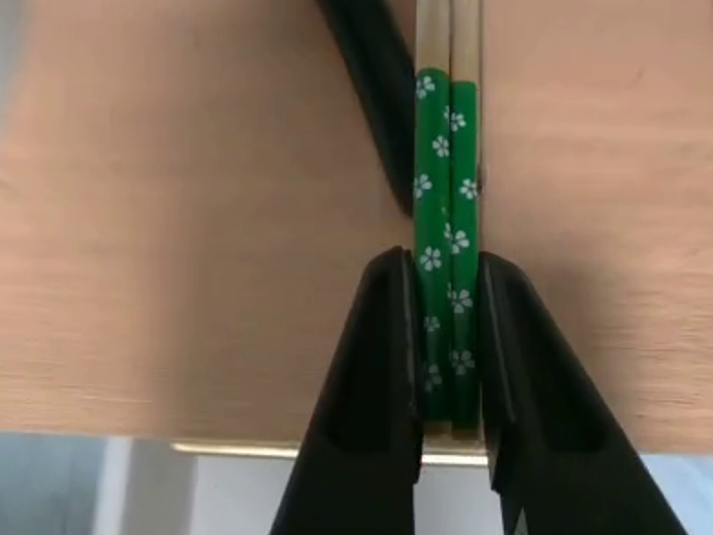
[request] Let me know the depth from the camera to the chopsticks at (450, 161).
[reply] It's about 13.5 cm away.
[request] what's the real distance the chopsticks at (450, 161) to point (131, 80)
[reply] I'd say 8.2 cm.
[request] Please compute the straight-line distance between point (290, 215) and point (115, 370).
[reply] 5.1 cm
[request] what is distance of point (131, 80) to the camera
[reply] The depth is 15.3 cm.
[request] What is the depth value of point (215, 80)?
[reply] Looks like 15.1 cm.
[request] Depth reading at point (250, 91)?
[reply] Depth: 14.9 cm.
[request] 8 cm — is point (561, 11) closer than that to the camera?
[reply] no
